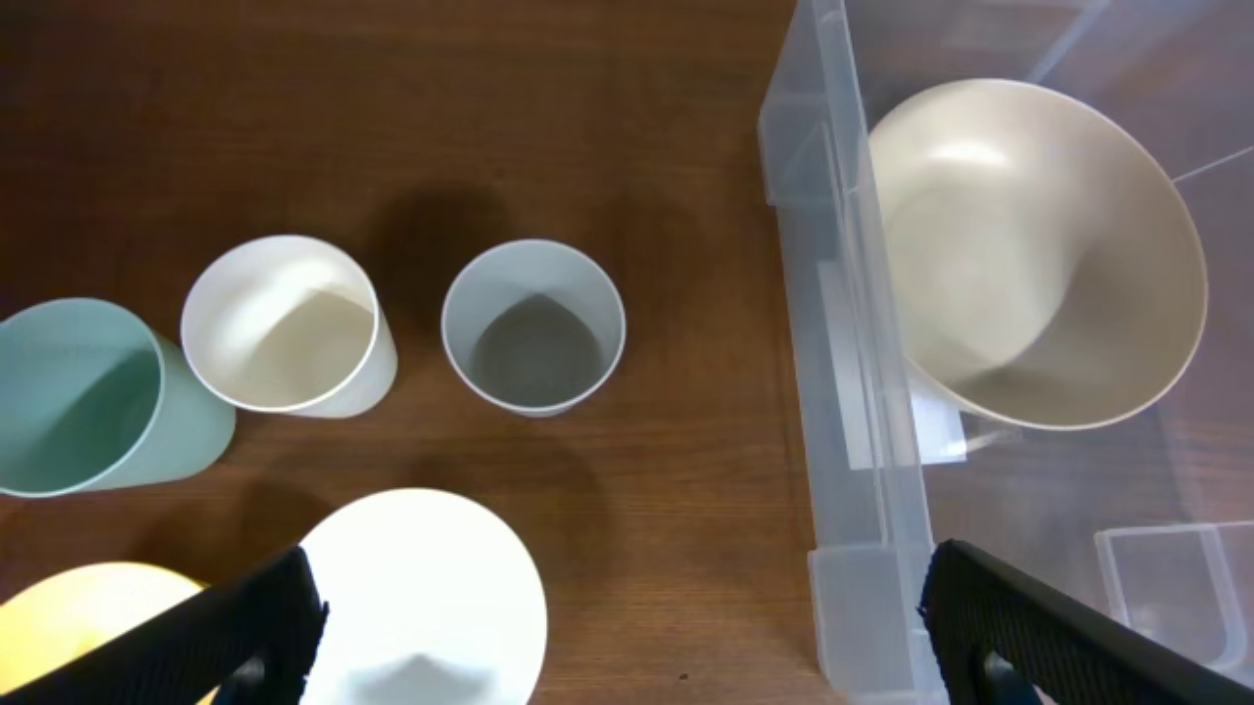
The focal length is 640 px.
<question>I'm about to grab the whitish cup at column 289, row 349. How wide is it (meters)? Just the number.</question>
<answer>0.081</answer>
